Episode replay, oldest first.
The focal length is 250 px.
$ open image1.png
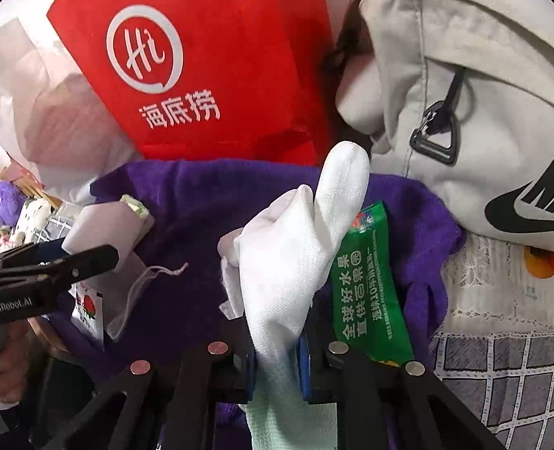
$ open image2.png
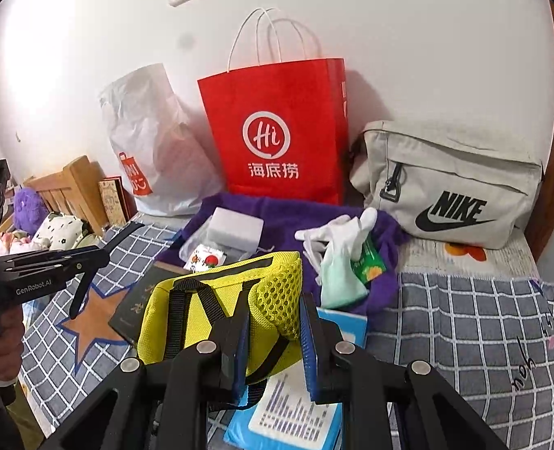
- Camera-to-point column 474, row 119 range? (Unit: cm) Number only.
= 33.6
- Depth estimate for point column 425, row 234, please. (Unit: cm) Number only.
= 36.1
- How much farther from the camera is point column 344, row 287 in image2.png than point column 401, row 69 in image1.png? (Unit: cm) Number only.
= 16.5
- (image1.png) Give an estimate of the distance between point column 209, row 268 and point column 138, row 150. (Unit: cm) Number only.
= 19.0
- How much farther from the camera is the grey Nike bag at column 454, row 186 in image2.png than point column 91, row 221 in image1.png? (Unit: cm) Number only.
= 13.3
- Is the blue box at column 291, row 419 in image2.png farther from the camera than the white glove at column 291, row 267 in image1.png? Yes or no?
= Yes
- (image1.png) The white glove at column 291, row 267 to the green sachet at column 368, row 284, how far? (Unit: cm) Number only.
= 7.1
